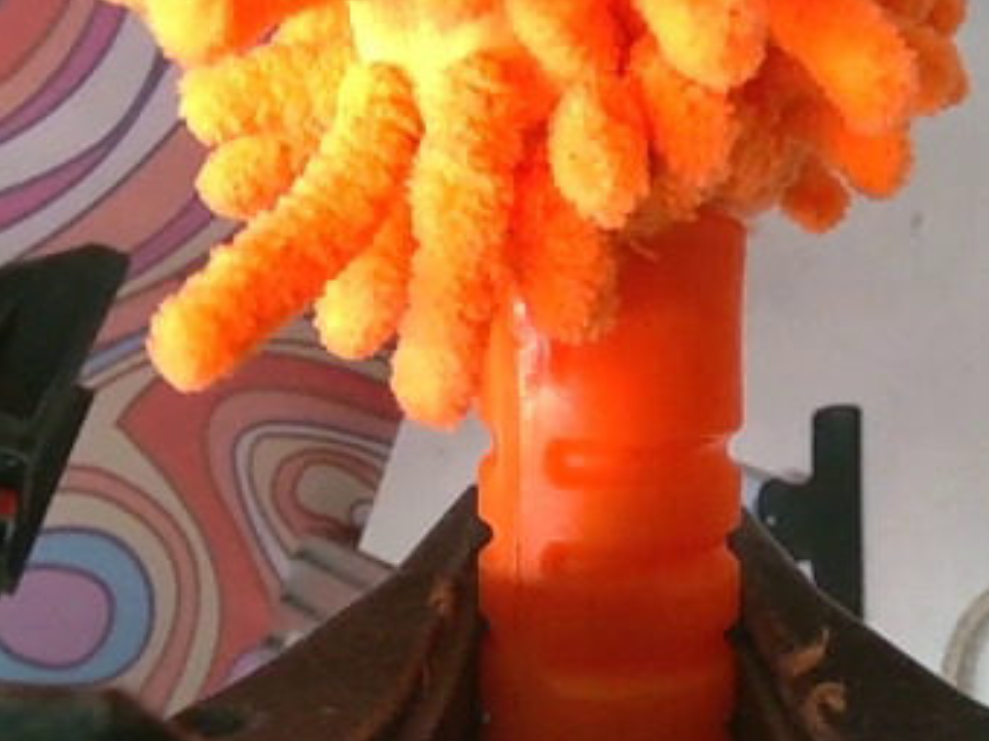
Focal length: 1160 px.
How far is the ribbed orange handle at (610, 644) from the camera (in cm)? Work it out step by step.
Real size ≈ 2.2 cm
Endpoints: (485, 642), (727, 647)
Size in the image = sqrt((727 - 485)^2 + (647 - 642)^2) = 242 px
Distance = focal length * real size / size in the image = 1160 * 2.2 / 242 = 10.5 cm
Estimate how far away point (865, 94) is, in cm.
9.0
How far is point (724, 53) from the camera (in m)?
0.08
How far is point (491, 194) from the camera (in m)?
0.09
